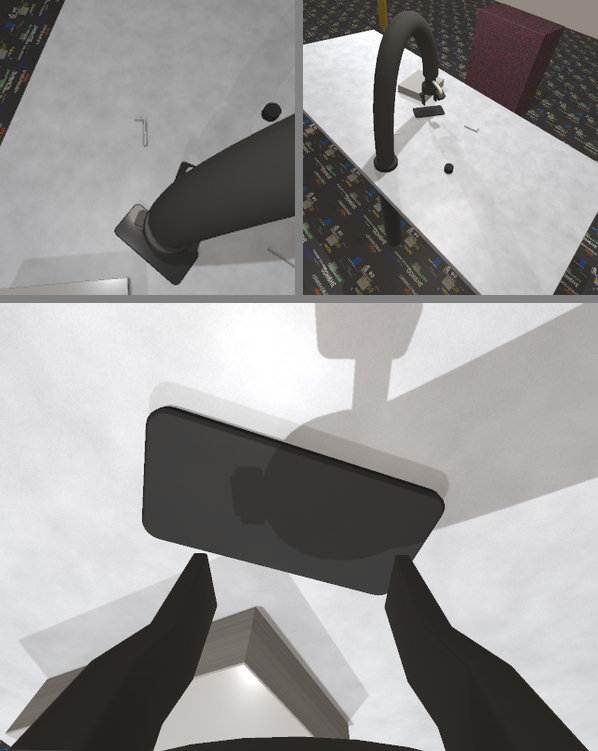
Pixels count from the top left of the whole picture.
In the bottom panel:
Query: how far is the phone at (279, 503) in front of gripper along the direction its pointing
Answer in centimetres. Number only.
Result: 5.9
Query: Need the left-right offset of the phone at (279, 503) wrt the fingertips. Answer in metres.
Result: left by 0.011
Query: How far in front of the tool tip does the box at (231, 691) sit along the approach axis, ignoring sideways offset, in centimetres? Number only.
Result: 2.5
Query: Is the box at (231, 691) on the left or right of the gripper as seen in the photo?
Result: left
